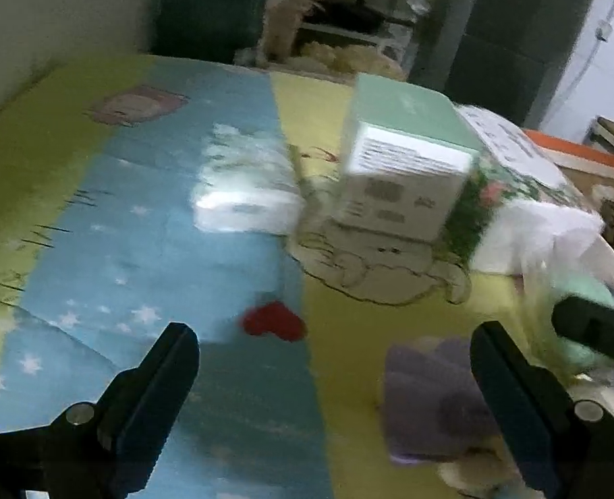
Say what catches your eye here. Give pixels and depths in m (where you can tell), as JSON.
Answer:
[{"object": "water jug", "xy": [214, 1]}, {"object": "purple soft toy", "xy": [430, 399], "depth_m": 0.131}, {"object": "dark fridge", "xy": [517, 15], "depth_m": 1.565}, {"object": "small white tissue pack", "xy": [247, 190], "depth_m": 0.195}]

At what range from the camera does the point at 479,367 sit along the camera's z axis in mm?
103

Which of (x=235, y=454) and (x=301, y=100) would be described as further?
(x=301, y=100)

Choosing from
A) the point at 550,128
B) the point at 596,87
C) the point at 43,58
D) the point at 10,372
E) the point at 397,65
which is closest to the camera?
the point at 10,372

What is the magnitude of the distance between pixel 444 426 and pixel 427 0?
205.7cm

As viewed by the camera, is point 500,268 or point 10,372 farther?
point 500,268

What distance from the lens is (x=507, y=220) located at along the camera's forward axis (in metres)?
0.20

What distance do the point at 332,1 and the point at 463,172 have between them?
6.426 feet

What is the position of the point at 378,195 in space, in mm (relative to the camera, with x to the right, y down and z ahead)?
(38, -29, 216)

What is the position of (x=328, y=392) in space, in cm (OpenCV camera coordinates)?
(0.8, 5.6, 15.4)

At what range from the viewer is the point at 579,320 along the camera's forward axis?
0.14 meters

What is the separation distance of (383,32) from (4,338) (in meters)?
2.13

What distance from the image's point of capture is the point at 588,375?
140 mm

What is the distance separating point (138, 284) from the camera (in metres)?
0.17

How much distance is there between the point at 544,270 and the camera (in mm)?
174

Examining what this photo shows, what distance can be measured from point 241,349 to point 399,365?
62 millimetres

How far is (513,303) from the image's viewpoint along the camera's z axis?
0.21m

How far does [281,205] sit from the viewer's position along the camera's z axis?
200mm
